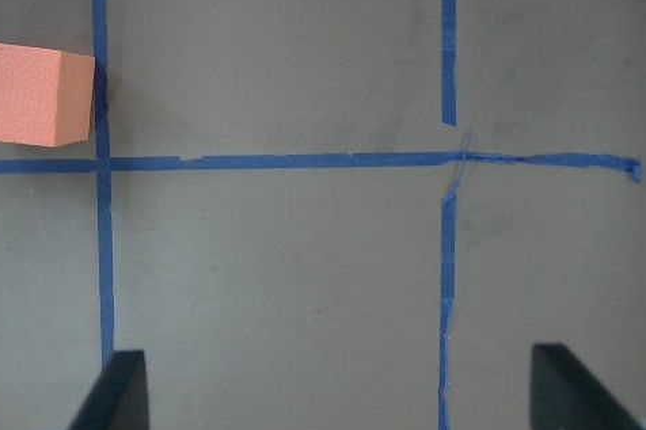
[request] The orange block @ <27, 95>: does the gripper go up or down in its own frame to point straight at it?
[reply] up
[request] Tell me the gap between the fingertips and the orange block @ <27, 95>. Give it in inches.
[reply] 11.1
